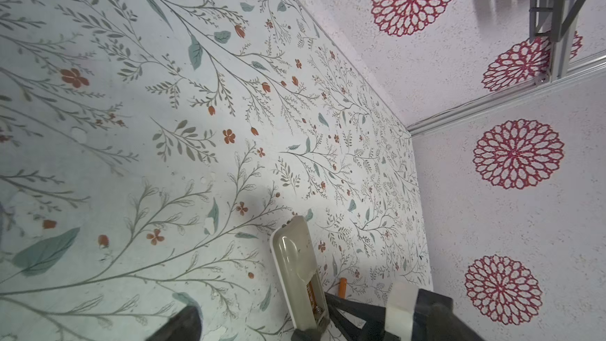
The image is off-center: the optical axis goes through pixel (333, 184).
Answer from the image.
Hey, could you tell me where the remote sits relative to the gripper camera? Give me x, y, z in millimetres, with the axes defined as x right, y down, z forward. (-20, 66, 218)
